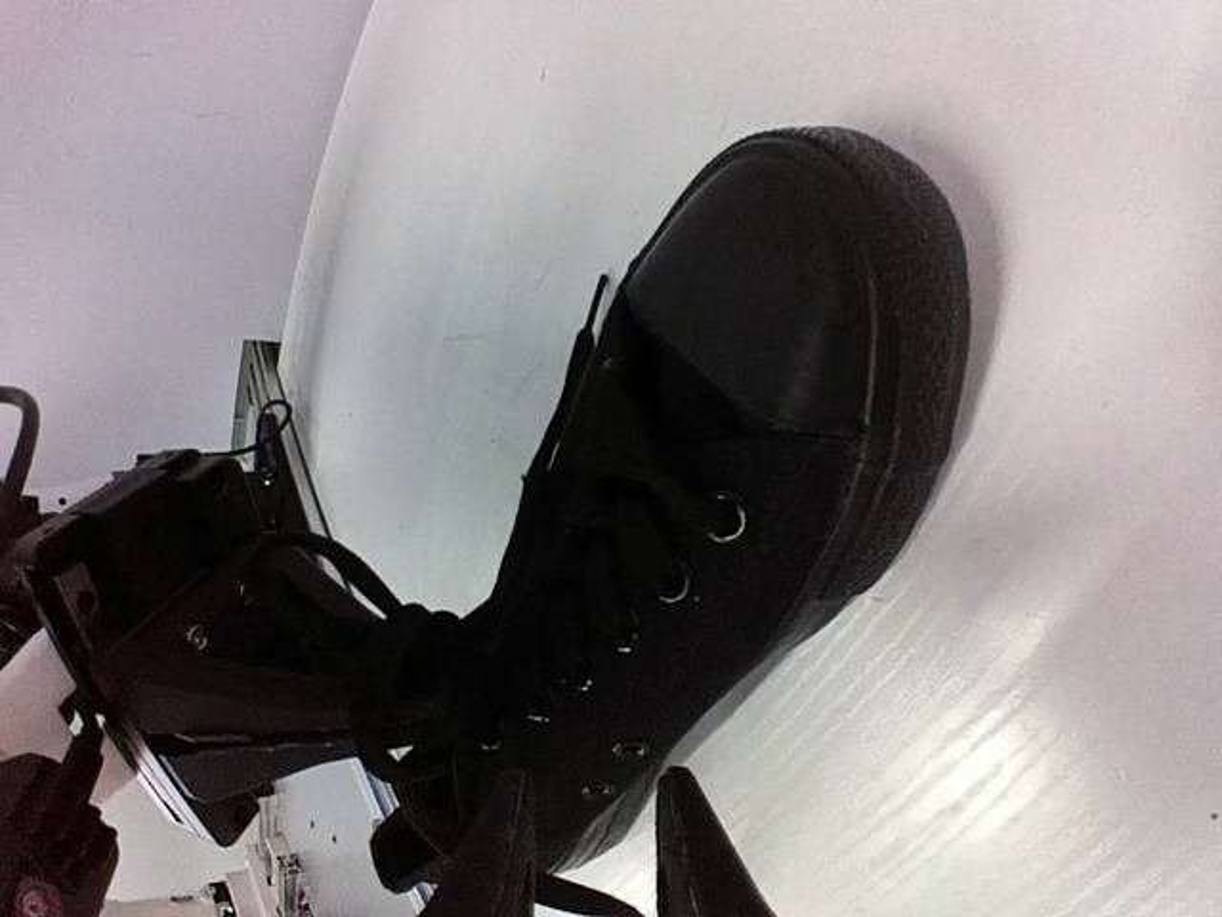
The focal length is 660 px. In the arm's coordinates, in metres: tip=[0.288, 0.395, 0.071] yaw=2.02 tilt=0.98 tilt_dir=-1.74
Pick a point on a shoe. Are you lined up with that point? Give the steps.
Shoe: pixel (745, 449)
Where the gripper would land if lowered vertically: (847, 687)
Offset right in the image ≈ 0.002 m
Offset up in the image ≈ 0.053 m
Image right, in the arm's axes = (cos(yaw), sin(yaw)) = (cos(2.02), sin(2.02)) = (-0.434, 0.901)
Image up, in the arm's axes = (-sin(yaw), cos(yaw)) = (-0.901, -0.434)
Move = offset right * image right + offset up * image up = 0.002 * (-0.434, 0.901) + 0.053 * (-0.901, -0.434) = (-0.049, -0.021) m
Target = tip + move = (0.288, 0.395) + (-0.049, -0.021) = (0.239, 0.374) m
Distance to move = sqrt((-0.049)^2 + (-0.021)^2) = 0.053 m
Lined up (within 0.02 m)? 0.053 >= 0.02, so no
